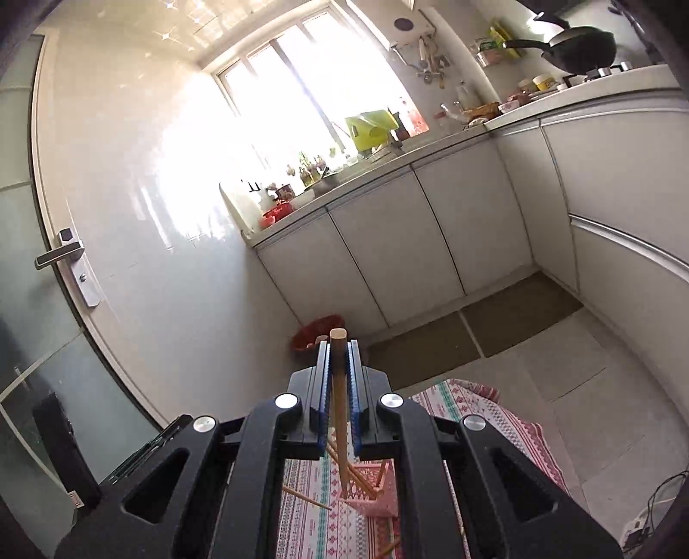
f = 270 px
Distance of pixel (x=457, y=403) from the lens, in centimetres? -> About 49.1 centimetres from the camera.
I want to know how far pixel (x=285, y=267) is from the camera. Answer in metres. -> Maybe 1.224 metres.
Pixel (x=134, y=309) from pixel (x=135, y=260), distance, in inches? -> Close to 5.9 inches.
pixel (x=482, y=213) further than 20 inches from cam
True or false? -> True
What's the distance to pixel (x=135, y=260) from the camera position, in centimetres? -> It's about 58.6 centimetres away.
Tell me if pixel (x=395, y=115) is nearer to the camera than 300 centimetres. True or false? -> True
